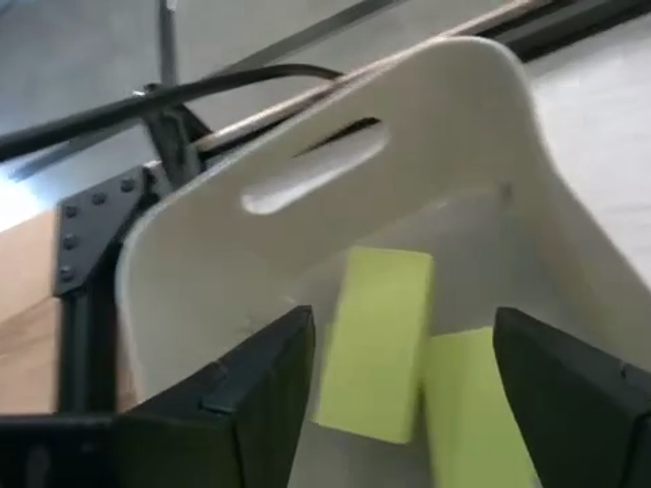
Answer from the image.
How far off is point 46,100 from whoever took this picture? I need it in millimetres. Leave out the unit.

1939

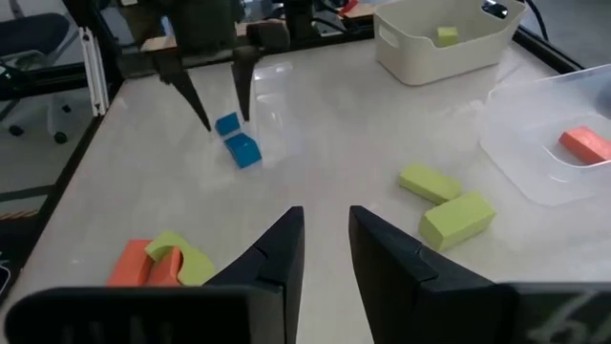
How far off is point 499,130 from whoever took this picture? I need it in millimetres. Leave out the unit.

337

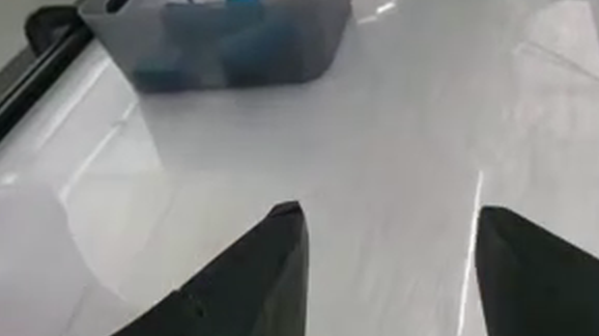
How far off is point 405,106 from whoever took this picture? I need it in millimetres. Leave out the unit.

458

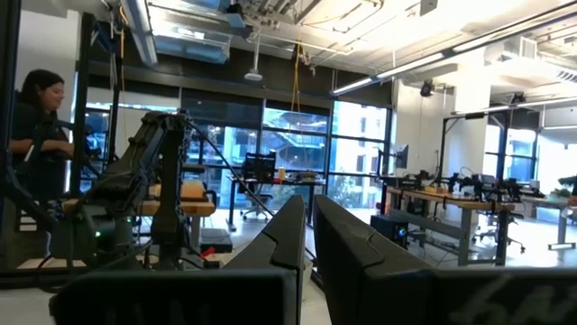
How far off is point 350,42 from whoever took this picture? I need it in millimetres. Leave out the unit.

4314

